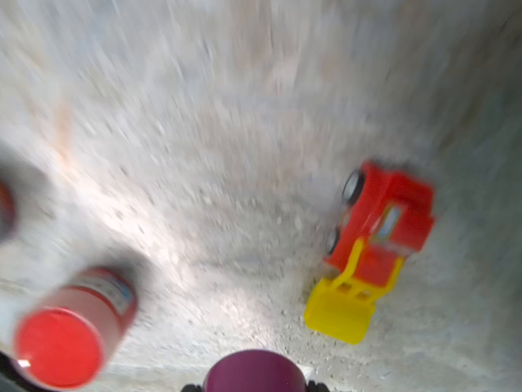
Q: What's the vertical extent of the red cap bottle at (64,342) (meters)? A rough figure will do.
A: The red cap bottle at (64,342) rises 0.03 meters from the counter.
